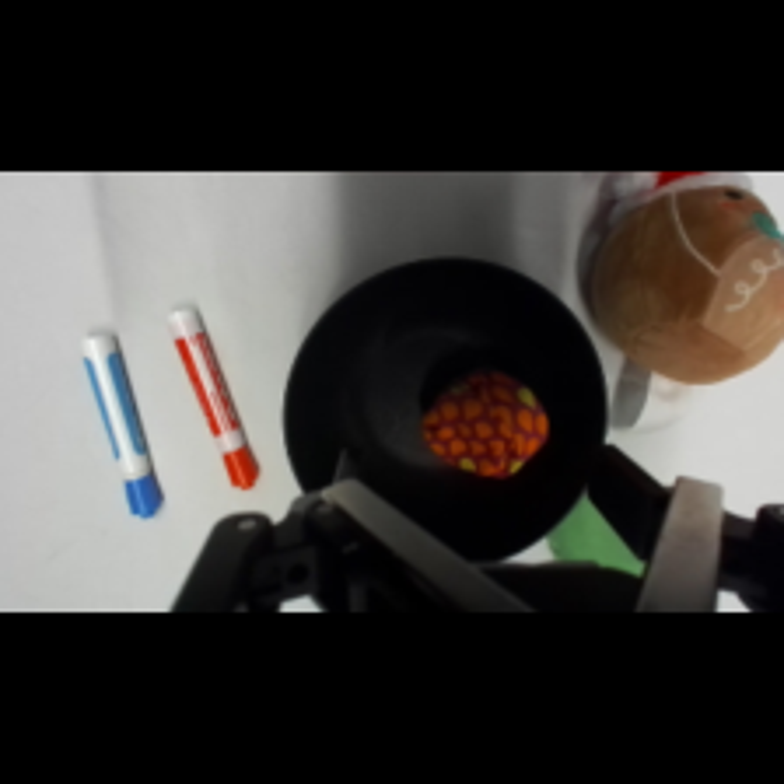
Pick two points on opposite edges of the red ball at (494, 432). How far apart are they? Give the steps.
Physical size: about 5.6 cm
Edge pixels: (451, 390), (523, 461)
Size in pixels = sqrt((523 - 451)^2 + (461 - 390)^2) = 101 px
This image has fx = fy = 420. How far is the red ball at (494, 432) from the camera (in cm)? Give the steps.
Distance from the camera = focal length * physical size / size in pixels = 420 * 5.6 / 101 = 23.3 cm
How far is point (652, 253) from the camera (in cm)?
21.8
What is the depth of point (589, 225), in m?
0.28
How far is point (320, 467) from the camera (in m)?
0.25
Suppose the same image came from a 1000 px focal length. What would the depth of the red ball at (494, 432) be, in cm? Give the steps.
Distance from the camera = focal length * physical size / size in pixels = 1000 * 5.6 / 101 = 55.4 cm
